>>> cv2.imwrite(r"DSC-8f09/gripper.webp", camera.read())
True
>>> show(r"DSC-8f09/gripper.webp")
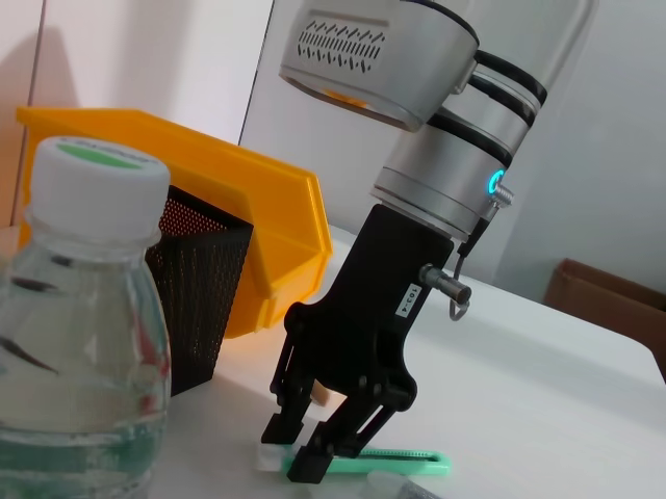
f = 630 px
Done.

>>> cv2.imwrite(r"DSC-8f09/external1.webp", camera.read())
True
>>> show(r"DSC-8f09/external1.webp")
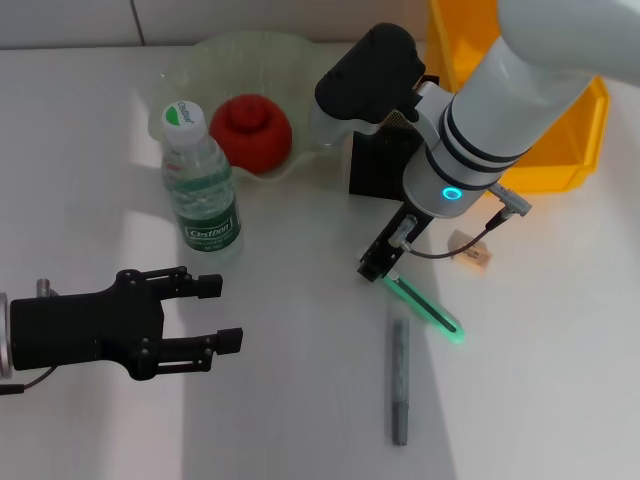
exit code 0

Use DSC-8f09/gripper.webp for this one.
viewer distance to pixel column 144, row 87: 26.4 in.
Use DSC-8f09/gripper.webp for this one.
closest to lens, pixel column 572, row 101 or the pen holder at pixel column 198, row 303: The pen holder at pixel column 198, row 303.
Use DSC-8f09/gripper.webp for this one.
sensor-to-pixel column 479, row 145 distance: 12.2 in.
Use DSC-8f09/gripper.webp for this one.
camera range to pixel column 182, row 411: 14.7 in.
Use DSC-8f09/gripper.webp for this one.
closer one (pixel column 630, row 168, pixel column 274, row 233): Pixel column 274, row 233.
